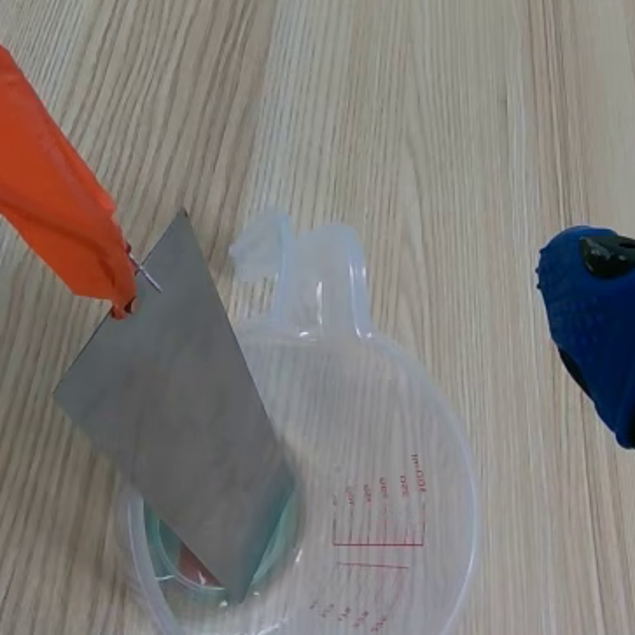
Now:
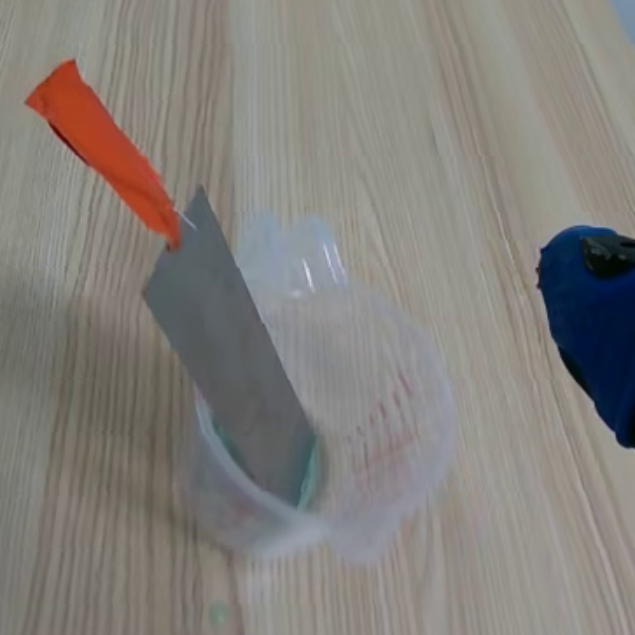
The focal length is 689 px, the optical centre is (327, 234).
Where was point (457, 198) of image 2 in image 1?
[519, 192]
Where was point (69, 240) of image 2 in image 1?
hidden
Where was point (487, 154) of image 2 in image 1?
[563, 141]
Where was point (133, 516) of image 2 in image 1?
[51, 560]
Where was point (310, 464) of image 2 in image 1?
[282, 518]
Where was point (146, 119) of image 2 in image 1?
[158, 34]
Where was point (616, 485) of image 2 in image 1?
out of view
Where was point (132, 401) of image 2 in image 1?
hidden
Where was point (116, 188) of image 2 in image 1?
[19, 232]
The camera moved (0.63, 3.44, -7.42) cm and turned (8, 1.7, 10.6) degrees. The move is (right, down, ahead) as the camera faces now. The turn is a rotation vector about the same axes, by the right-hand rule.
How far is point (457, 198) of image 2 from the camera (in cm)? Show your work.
In image 1: (519, 192)
Lens distortion: small
Corrected for the turn = (519, 192) rotated by (-8, -1.7, -10.6) degrees = (495, 255)
Shift in y = 255 - 198 = 57 px
Pixels from centre = 255 - 234 = 21 px
Depth = (focal length * move down - pixels from centre * move ahead) / shift = (689 * 3.44 - 21 * (-7.42)) / 57 = (2370.16 - (-155.82)) / 57 = 2525.98 / 57 = 44.3 cm
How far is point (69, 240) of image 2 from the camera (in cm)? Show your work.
In image 1: hidden, so can't triangulate
Depth by eye: about 32.8 cm
